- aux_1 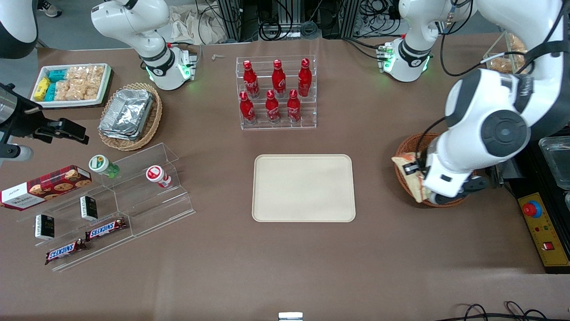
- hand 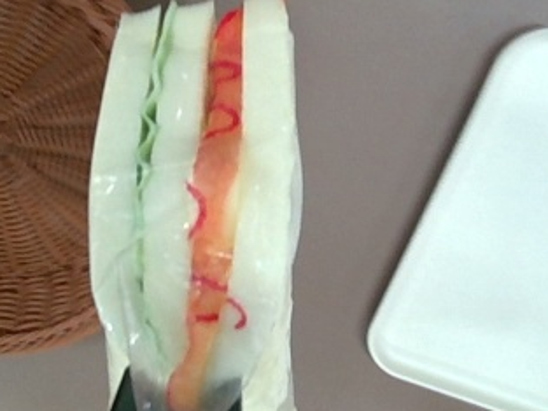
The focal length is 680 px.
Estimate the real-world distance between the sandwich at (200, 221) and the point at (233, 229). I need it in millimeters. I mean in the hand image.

8 mm

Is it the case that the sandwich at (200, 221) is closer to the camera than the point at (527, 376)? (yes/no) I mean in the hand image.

Yes

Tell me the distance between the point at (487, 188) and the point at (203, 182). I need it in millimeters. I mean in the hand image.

337 mm

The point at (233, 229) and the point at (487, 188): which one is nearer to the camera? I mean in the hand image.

The point at (233, 229)

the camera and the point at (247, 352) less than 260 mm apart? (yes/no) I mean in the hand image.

Yes

